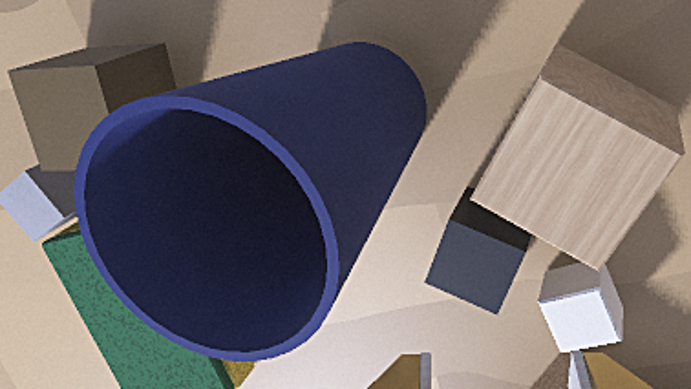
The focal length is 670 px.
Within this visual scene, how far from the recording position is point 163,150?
7.91 inches

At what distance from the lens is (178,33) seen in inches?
11.22

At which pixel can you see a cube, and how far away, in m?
(582,307), 0.238 m

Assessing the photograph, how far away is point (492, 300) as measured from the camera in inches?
9.62

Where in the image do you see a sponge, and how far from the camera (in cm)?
[136, 346], 33.6 cm

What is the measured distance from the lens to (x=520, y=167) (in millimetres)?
200

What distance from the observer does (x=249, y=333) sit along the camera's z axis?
0.620 feet

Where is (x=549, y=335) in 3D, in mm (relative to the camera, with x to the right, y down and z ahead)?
(86, 60, 276)

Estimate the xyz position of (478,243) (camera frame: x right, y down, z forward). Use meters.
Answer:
(0.048, 0.018, 0.237)

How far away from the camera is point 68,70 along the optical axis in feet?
0.855

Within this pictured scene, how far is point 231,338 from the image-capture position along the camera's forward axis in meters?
0.189

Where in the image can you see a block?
[582, 157]

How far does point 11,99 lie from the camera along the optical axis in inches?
13.21

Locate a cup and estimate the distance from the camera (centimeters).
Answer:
[233,203], 22.8 centimeters
